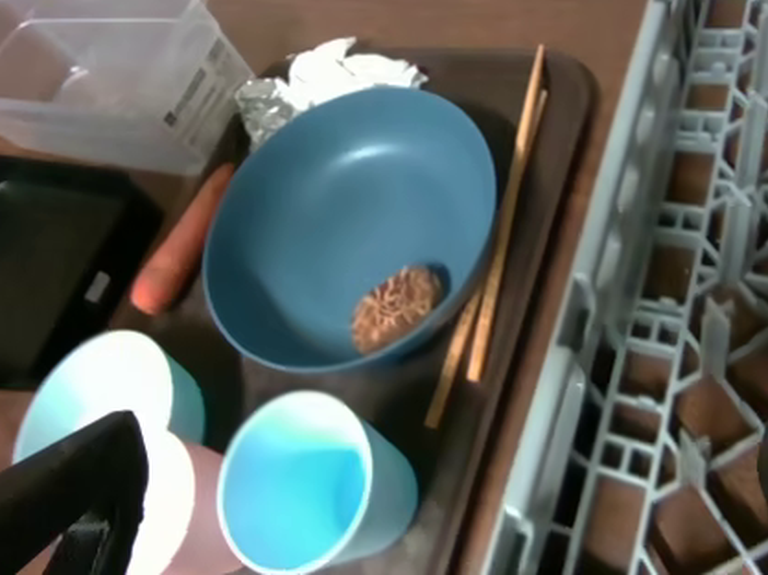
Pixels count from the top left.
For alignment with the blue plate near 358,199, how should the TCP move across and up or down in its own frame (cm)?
left 7.3 cm, down 8.2 cm
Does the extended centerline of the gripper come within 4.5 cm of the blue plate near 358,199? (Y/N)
N
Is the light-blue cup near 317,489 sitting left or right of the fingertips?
left
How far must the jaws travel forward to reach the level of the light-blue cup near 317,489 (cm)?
16.6 cm
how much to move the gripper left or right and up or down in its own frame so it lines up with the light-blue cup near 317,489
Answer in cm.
left 7.7 cm, down 18.7 cm
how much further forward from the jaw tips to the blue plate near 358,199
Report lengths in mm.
334 mm
